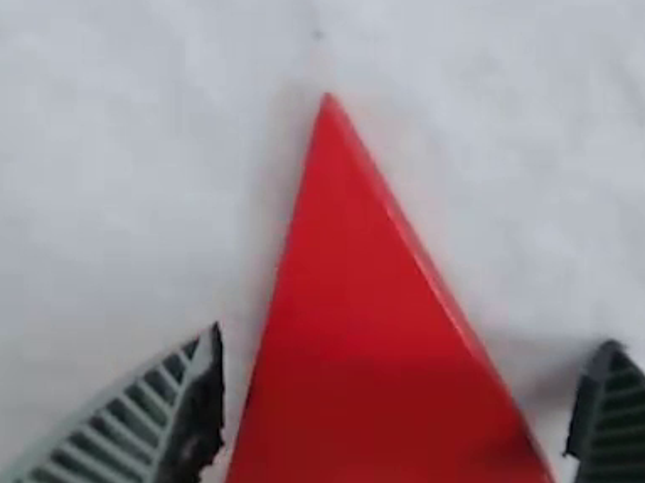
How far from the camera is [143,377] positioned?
10.5 centimetres

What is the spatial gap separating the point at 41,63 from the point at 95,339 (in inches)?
1.73

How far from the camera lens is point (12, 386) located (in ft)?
0.41

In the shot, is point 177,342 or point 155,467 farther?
point 177,342

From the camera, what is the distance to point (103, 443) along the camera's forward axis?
9.4 centimetres

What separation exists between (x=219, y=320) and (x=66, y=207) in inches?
1.15

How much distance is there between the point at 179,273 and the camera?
0.378ft

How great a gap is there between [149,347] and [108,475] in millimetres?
32

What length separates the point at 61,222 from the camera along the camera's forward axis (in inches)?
4.48

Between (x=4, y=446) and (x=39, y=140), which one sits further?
(x=4, y=446)

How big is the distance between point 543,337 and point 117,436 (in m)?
0.06

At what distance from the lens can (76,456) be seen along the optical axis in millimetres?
91

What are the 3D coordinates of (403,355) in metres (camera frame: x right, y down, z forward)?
(0.012, 0.017, 0.113)

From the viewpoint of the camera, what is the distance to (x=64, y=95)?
0.349 ft

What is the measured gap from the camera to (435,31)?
100 mm

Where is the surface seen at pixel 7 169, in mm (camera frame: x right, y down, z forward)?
(-47, -11, 111)

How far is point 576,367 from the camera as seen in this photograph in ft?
0.38

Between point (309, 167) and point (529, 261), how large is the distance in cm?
3.4

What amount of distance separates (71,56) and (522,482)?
92mm

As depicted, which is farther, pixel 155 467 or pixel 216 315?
pixel 216 315

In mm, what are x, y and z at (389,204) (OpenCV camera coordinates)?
(9, -5, 107)
